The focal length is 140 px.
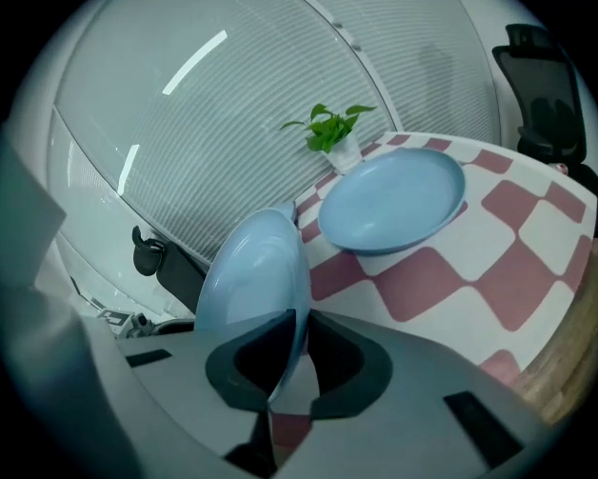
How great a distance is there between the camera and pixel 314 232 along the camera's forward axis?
318 mm

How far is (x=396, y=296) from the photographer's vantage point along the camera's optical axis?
0.14 meters

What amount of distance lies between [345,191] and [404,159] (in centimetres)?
14.1

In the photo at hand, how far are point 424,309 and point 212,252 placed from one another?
0.81 m

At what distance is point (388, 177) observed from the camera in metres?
0.25

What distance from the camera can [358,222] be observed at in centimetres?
23.9

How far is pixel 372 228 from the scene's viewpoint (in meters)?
0.21

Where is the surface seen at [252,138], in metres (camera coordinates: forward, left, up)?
(0.429, 0.162, 0.353)

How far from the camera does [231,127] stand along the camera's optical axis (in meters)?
0.39

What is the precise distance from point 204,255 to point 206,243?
90 millimetres

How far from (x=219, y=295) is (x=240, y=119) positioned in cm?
53.4

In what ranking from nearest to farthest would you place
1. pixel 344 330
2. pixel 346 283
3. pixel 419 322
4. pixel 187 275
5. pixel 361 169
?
1. pixel 344 330
2. pixel 419 322
3. pixel 346 283
4. pixel 361 169
5. pixel 187 275

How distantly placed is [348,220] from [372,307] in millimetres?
157

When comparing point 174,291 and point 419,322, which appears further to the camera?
point 174,291

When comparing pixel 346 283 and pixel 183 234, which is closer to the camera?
pixel 346 283

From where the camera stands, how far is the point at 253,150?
454 mm

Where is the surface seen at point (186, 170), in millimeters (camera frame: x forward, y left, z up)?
(447, 442, 268)

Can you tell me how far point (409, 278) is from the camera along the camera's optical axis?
135 mm

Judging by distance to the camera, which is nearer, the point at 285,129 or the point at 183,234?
the point at 285,129

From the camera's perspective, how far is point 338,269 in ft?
0.70

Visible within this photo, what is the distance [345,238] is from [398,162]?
0.20 m

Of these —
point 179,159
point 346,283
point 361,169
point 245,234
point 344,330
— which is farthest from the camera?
point 179,159

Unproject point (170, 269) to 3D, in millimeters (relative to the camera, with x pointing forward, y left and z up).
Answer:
(522, 584, -139)
